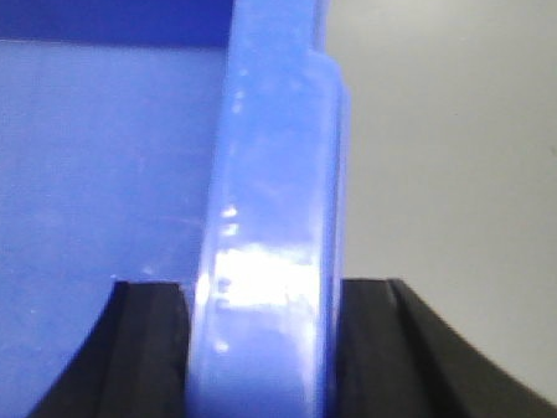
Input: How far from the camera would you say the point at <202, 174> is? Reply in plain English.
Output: Around 0.285 m.
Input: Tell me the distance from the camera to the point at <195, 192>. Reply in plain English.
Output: Looks like 0.283 m.
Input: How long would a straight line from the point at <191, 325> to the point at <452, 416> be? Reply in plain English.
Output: 0.042 m
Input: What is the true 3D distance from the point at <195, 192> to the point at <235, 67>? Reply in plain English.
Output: They're about 0.172 m apart.
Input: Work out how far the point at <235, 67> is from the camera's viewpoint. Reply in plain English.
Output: 0.115 m or so.
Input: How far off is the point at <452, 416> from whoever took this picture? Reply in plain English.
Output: The point at <452, 416> sits about 0.078 m away.
